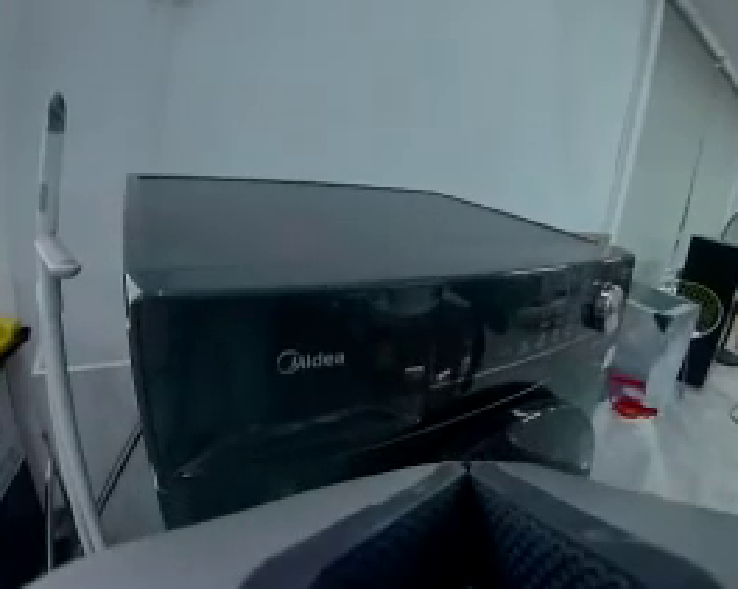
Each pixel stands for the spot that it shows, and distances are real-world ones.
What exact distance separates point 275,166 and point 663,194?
8.996 feet

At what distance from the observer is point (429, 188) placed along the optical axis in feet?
3.944

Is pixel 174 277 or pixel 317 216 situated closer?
pixel 174 277

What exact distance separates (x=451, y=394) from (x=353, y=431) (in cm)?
9.3

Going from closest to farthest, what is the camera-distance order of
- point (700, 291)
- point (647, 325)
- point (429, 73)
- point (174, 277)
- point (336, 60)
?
point (174, 277), point (336, 60), point (429, 73), point (647, 325), point (700, 291)

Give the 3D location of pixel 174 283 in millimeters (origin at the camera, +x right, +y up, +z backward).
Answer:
(-111, 5, -239)

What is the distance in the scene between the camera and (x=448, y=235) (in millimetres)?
456

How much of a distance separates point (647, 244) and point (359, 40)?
2538mm

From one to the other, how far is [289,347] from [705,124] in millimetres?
3837

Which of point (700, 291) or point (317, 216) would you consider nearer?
point (317, 216)

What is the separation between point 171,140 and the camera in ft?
2.692

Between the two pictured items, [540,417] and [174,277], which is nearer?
[174,277]

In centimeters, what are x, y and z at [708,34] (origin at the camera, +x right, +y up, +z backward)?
(236.3, 189.0, -206.5)

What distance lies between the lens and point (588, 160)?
1593 millimetres

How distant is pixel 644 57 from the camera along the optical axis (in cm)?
154.1

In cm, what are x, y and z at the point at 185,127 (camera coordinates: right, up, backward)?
(-38.6, 33.6, -82.4)

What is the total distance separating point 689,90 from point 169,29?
3.150 metres

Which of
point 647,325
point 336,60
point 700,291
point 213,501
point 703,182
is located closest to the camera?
point 213,501

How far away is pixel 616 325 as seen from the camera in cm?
47.5

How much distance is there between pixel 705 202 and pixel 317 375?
4326 millimetres

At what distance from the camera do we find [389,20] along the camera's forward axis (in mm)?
942

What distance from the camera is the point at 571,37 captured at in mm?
1278

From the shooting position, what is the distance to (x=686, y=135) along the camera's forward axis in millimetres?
2399
